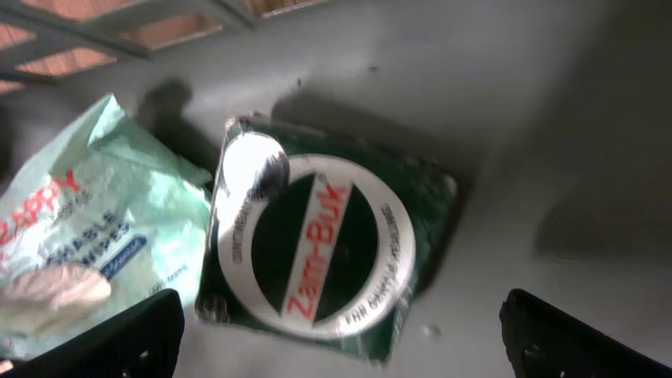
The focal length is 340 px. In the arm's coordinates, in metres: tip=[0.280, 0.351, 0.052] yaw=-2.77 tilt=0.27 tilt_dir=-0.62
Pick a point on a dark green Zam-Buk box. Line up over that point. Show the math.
Dark green Zam-Buk box: at (331, 240)
Where the gripper would land: (337, 301)
Gap right in the image: about -0.003 m
Gap up in the image: about 0.018 m
Image right, in the arm's axes = (cos(yaw), sin(yaw)) = (cos(-2.77), sin(-2.77)) = (-0.932, -0.363)
Image up, in the arm's axes = (-sin(yaw), cos(yaw)) = (0.363, -0.932)
Move = gap right * image right + gap up * image up = -0.003 * (-0.932, -0.363) + 0.018 * (0.363, -0.932) = (0.009, -0.016) m
New position = tip + move = (0.280, 0.351) + (0.009, -0.016) = (0.289, 0.335) m
Distance to move = sqrt(0.009^2 + (-0.016)^2) = 0.018 m
Lined up already (within 0.02 m)? 0.018 < 0.02, so yes
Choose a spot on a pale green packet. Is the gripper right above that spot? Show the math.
Pale green packet: at (89, 252)
Where the gripper would land: (337, 301)
Gap right in the image: about -0.077 m
Gap up in the image: about 0.011 m
Image right, in the arm's axes = (cos(yaw), sin(yaw)) = (cos(-2.77), sin(-2.77)) = (-0.932, -0.363)
Image up, in the arm's axes = (-sin(yaw), cos(yaw)) = (0.363, -0.932)
Move = gap right * image right + gap up * image up = -0.077 * (-0.932, -0.363) + 0.011 * (0.363, -0.932) = (0.076, 0.018) m
New position = tip + move = (0.280, 0.351) + (0.076, 0.018) = (0.356, 0.369) m
Distance to move = sqrt(0.076^2 + 0.018^2) = 0.078 m
Lined up (within 0.02 m)? 0.078 >= 0.02, so no
